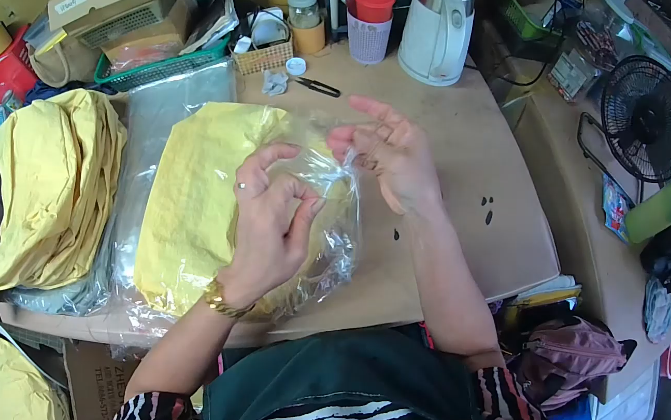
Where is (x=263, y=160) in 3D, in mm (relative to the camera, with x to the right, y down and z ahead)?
(-63, -44, 275)

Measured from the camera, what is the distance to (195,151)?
1.649ft

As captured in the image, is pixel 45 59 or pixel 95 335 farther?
pixel 45 59

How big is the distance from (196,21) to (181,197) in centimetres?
47.0

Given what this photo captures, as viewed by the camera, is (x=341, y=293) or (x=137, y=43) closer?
(x=341, y=293)

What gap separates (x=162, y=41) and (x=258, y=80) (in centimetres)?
23.0

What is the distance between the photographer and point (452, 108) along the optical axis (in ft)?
1.948

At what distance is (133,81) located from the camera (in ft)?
1.875

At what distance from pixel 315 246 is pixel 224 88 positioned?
1.379 ft

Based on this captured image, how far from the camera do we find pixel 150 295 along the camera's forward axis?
39.6cm

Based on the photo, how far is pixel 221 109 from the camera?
52.9cm

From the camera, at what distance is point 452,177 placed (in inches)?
21.18

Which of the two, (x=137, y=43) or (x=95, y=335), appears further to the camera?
(x=137, y=43)

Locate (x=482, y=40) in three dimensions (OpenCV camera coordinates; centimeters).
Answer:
(46.9, -49.7, 79.6)

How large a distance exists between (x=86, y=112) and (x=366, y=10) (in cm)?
55.7

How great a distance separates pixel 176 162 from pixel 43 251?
10.96 inches

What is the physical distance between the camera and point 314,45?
63.3cm

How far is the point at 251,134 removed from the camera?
0.497 meters

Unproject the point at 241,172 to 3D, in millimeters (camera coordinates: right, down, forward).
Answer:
(-87, -35, 285)

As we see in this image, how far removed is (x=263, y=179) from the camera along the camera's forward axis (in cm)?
27.9

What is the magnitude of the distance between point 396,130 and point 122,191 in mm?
476
